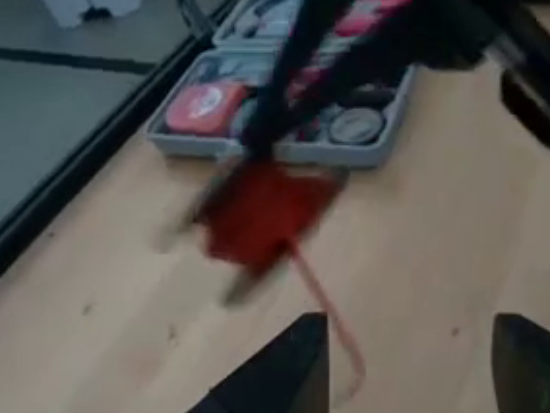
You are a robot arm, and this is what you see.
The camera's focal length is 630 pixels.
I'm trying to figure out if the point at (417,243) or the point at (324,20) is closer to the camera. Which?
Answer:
the point at (324,20)
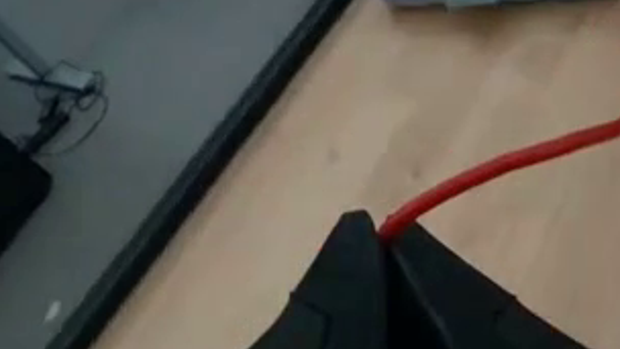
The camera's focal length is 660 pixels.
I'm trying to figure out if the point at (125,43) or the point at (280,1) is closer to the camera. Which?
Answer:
the point at (280,1)
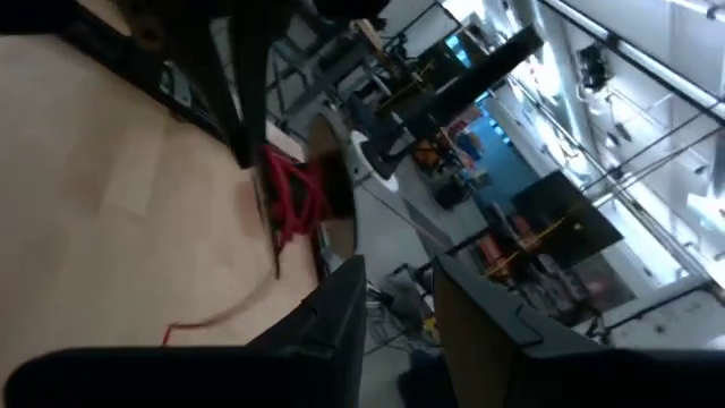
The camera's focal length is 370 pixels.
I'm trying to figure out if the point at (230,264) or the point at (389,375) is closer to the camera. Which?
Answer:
the point at (230,264)
